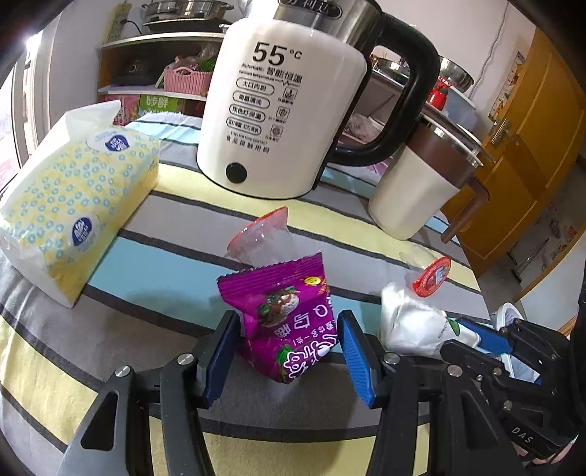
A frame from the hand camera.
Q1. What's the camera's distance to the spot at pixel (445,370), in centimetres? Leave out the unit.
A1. 6.3

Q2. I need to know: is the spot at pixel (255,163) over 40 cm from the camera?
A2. Nope.

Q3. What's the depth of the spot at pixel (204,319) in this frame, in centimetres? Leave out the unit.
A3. 12.1

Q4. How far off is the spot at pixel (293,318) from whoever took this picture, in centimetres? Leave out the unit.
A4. 10.1

